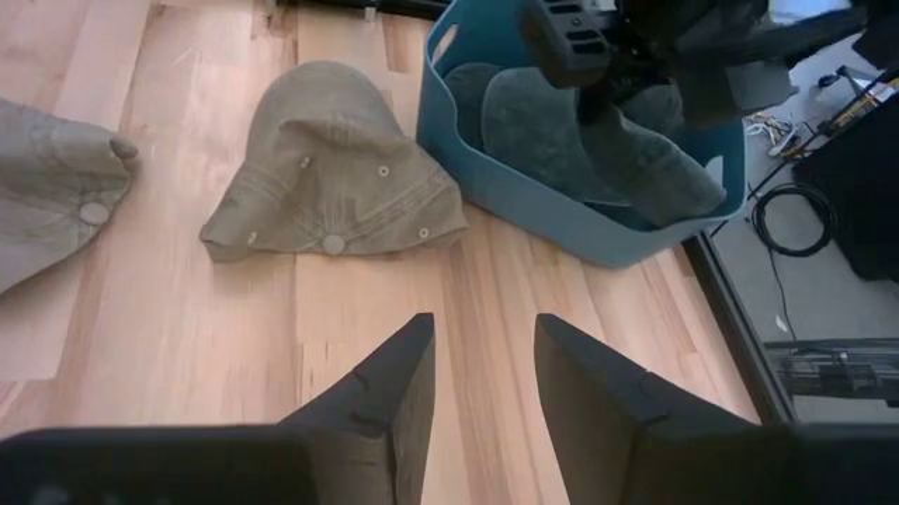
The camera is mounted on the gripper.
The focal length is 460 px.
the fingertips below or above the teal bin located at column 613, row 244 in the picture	below
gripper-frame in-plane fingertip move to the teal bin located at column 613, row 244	12.8 cm right; 7.0 cm down
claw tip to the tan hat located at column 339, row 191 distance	26.4 cm
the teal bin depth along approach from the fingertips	26.4 cm
